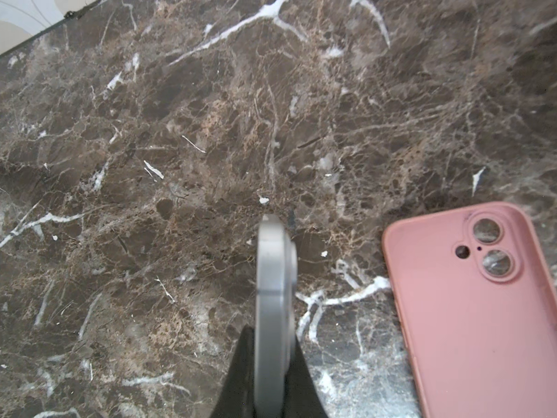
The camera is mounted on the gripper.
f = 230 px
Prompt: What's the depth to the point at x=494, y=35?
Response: About 6.3 inches.

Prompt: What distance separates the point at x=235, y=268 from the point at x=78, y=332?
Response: About 6.1 inches.

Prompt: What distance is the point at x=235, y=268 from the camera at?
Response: About 6.8 inches.

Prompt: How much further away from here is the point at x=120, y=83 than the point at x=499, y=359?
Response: About 3.2 inches.

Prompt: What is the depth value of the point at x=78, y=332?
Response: About 7.6 inches.

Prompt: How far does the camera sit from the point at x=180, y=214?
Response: About 7.4 inches.

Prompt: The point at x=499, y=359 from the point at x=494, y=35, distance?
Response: About 7.3 inches.

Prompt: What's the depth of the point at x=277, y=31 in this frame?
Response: About 7.5 inches.

